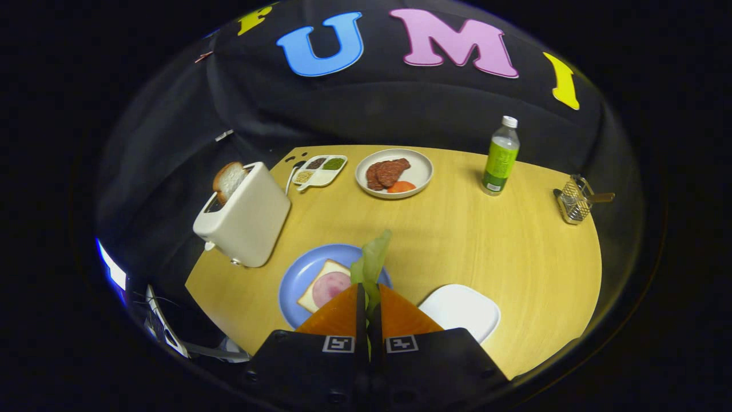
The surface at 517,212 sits 13.1 in from the camera.
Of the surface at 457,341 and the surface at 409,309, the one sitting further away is the surface at 409,309.
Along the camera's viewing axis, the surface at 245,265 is 12.8 in out.
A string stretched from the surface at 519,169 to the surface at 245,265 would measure 30.5 in.
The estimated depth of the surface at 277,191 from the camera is 15.9 in.
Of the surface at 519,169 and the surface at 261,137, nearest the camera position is the surface at 519,169.
